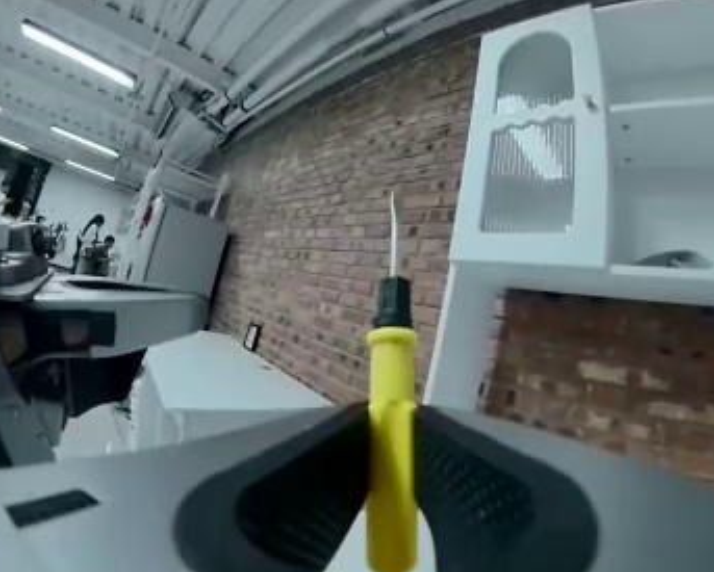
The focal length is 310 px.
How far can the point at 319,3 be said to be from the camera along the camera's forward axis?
1.554m

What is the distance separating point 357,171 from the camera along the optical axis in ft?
4.765

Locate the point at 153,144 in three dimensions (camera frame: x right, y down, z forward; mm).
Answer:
(-3241, -2109, 4290)

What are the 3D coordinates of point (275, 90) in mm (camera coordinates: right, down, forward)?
(-625, -1397, 2035)

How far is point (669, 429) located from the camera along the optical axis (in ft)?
1.573

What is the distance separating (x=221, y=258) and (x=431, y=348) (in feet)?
6.566

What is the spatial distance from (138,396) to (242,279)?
0.949 metres

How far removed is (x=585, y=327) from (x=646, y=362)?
17.1 cm

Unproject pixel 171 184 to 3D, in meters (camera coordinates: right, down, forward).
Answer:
(-1.761, -0.916, 2.716)

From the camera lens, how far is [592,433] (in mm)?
607

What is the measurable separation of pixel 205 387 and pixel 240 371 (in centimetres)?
31.2

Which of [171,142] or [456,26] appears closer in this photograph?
[456,26]

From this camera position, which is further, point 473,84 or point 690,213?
point 473,84

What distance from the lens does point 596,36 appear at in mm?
442

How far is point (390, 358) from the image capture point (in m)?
0.119

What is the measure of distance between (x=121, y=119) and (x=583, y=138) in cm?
459.3

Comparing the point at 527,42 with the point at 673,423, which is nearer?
the point at 673,423

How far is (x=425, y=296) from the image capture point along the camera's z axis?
1.045 meters

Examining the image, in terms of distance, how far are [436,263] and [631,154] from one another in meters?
0.666

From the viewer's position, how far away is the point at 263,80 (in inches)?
87.47

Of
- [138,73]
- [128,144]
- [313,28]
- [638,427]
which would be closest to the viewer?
[638,427]

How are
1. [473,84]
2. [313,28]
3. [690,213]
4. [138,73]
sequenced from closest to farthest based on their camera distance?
[690,213] → [473,84] → [313,28] → [138,73]

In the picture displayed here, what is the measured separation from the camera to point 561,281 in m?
0.573
